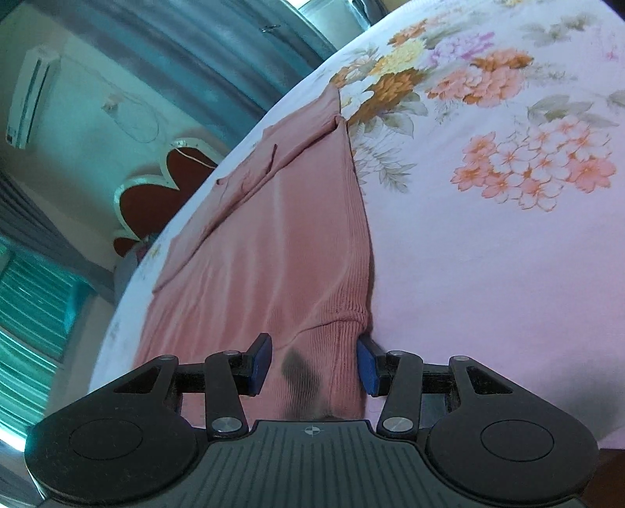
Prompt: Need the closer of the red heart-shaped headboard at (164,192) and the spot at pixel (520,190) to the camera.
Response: the spot at pixel (520,190)

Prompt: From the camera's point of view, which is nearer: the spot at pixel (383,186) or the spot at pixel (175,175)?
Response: the spot at pixel (383,186)

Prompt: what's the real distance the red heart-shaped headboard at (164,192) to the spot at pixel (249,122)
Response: 79.0 cm

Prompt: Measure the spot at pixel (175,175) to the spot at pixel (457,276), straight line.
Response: 189.4 cm

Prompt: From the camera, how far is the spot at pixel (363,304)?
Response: 16.4 cm

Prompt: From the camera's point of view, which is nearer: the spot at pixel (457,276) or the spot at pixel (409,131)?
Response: the spot at pixel (457,276)

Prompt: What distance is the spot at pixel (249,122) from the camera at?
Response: 140.3 cm

